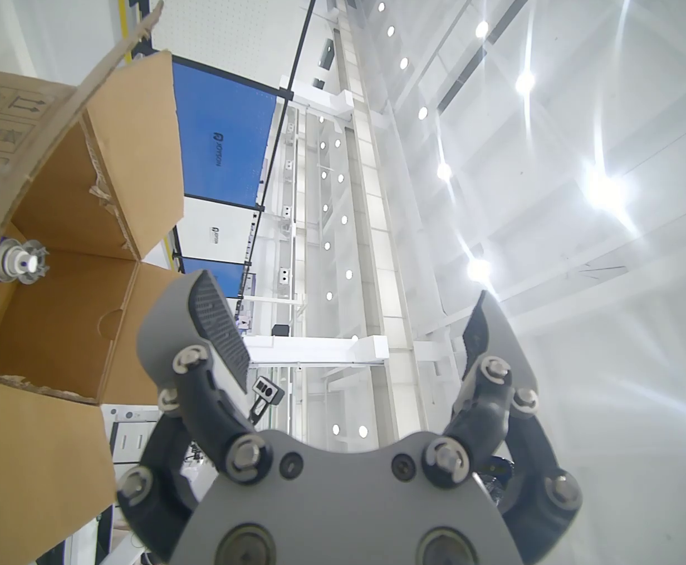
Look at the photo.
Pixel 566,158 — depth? 3.248 m
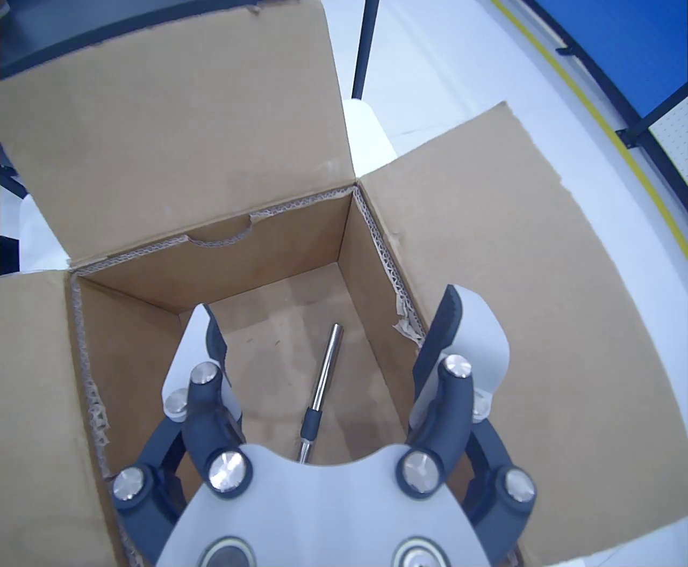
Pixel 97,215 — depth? 0.169 m
